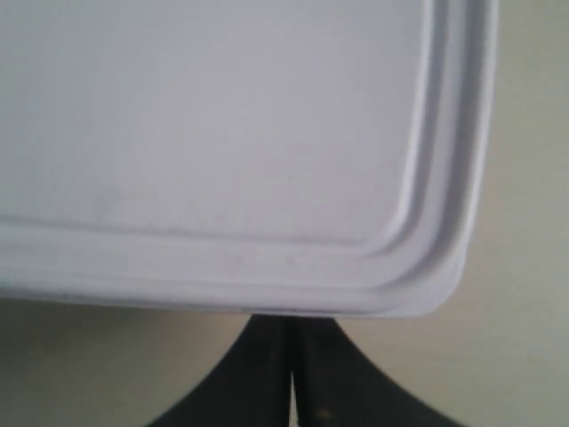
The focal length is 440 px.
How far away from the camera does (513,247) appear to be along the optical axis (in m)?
0.16

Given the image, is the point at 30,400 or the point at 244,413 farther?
the point at 30,400

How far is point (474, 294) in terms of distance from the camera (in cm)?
15.7

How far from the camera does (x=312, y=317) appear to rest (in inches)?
3.84

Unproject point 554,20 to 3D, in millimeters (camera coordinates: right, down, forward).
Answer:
(101, -66, 165)

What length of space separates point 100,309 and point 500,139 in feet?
0.52

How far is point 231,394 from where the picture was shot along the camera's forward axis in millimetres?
69

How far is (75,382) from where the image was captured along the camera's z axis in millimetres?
156

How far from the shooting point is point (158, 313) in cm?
15.7

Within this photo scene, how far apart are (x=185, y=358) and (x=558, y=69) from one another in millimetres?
172

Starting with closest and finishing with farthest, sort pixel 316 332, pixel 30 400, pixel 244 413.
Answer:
pixel 244 413 → pixel 316 332 → pixel 30 400

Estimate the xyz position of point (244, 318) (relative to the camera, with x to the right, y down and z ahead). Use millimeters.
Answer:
(-14, 44, 157)

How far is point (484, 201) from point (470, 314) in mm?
41

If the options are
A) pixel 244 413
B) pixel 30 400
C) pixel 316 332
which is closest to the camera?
pixel 244 413

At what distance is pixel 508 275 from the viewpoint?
0.16 meters

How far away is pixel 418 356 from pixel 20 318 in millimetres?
141

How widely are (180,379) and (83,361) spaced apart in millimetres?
35

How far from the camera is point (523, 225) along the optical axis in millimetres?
159

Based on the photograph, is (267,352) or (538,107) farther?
(538,107)

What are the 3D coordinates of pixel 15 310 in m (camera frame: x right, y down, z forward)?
(-0.095, 0.040, 0.157)

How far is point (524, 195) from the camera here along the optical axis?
0.16 m

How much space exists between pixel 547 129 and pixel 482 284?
2.43 inches

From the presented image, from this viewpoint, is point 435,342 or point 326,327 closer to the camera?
point 326,327
